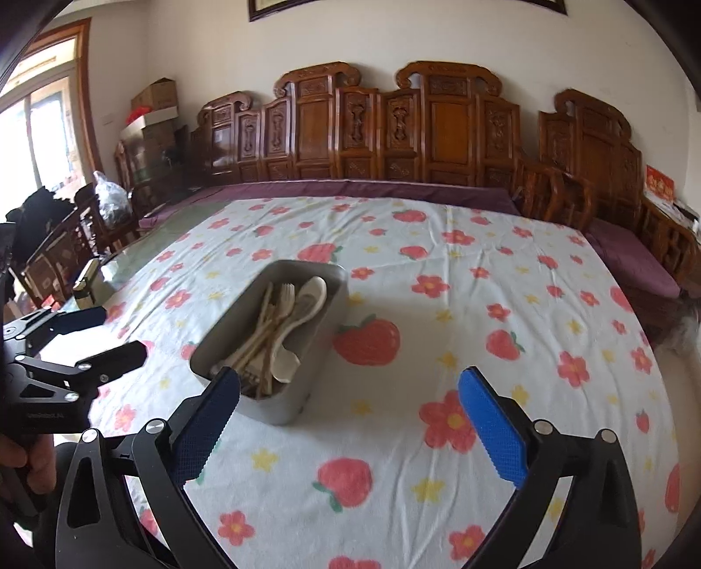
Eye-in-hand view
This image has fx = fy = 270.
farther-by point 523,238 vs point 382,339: 0.175 m
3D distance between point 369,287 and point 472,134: 1.094 m
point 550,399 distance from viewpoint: 0.220 m
